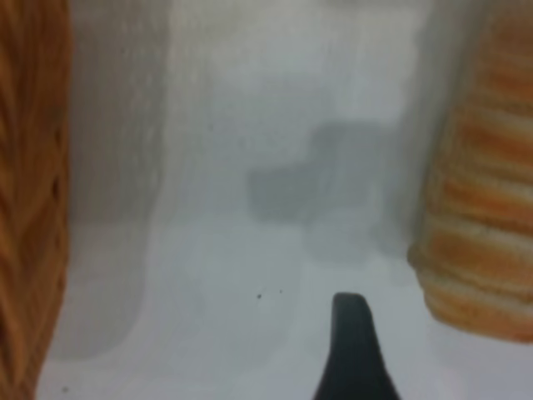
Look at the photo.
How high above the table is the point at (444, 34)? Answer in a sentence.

Relative to the table, the height of the point at (444, 34) is 0 mm.

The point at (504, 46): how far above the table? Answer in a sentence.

Relative to the table, the height of the point at (504, 46) is 32 mm.

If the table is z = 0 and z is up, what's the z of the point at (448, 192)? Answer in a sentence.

Measured up from the table, the point at (448, 192) is at 30 mm.

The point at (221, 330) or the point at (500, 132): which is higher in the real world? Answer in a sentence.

Of the point at (221, 330) and the point at (500, 132), the point at (500, 132) is higher.

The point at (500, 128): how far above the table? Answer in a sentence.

Relative to the table, the height of the point at (500, 128) is 35 mm.

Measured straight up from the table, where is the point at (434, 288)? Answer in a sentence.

The point at (434, 288) is 32 mm above the table.

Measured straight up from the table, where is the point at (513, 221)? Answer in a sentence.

Relative to the table, the height of the point at (513, 221) is 39 mm.

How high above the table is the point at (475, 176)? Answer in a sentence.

Measured up from the table, the point at (475, 176) is at 34 mm.

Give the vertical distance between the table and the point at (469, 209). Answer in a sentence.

Measured up from the table, the point at (469, 209) is at 35 mm.

